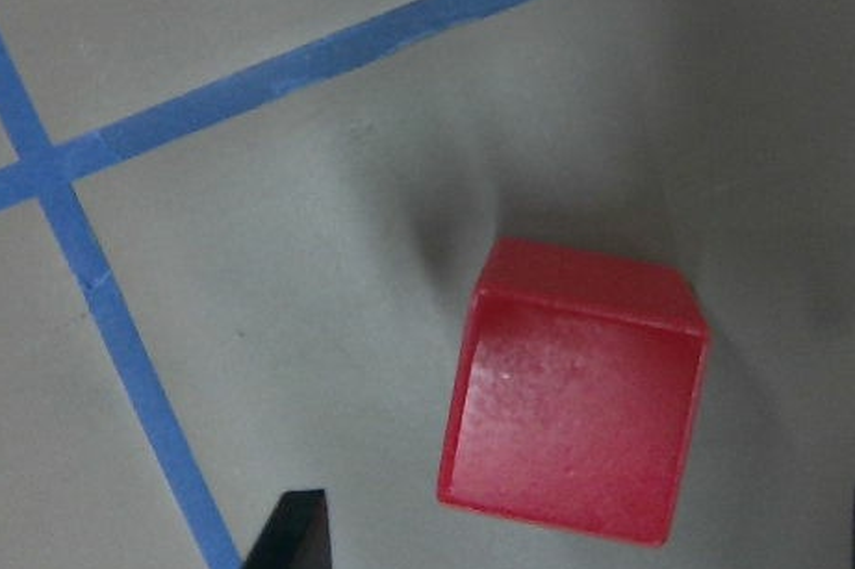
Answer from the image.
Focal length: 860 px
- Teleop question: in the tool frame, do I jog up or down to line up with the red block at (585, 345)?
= up
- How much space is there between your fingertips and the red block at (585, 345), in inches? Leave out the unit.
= 1.2
